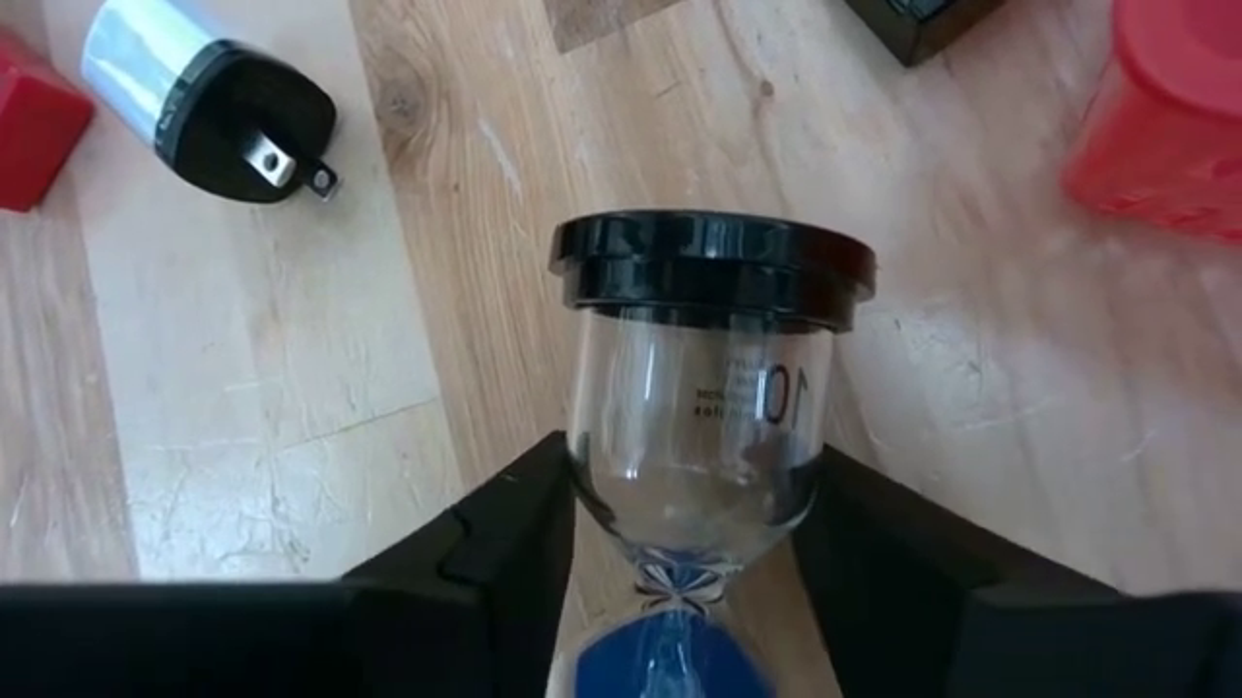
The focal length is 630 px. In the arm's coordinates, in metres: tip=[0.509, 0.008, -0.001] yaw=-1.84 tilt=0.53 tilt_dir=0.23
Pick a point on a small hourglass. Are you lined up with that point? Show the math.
Small hourglass: pixel (719, 293)
Spot straight below the gripper: (682, 458)
Gap right in the image: about 0.011 m
Gap up in the image: about 0.022 m
Image right, in the arm's axes = (cos(yaw), sin(yaw)) = (cos(-1.84), sin(-1.84)) = (-0.266, -0.964)
Image up, in the arm's axes = (-sin(yaw), cos(yaw)) = (0.964, -0.266)
Move = gap right * image right + gap up * image up = 0.011 * (-0.266, -0.964) + 0.022 * (0.964, -0.266) = (0.018, -0.016) m
Target = tip + move = (0.509, 0.008) + (0.018, -0.016) = (0.527, -0.008) m
Length of the move = sqrt(0.018^2 + (-0.016)^2) = 0.024 m
Lined up (within 0.02 m)? 0.024 >= 0.02, so no
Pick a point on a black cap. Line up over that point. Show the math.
Black cap: pixel (701, 260)
Spot straight below the gripper: (682, 458)
Gap right in the image: about 0.008 m
Gap up in the image: about 0.026 m
Image right, in the arm's axes = (cos(yaw), sin(yaw)) = (cos(-1.84), sin(-1.84)) = (-0.266, -0.964)
Image up, in the arm's axes = (-sin(yaw), cos(yaw)) = (0.964, -0.266)
Move = gap right * image right + gap up * image up = 0.008 * (-0.266, -0.964) + 0.026 * (0.964, -0.266) = (0.023, -0.015) m
Target = tip + move = (0.509, 0.008) + (0.023, -0.015) = (0.532, -0.007) m
Length of the move = sqrt(0.023^2 + (-0.015)^2) = 0.027 m
Lined up already (within 0.02 m)? 0.027 >= 0.02, so no
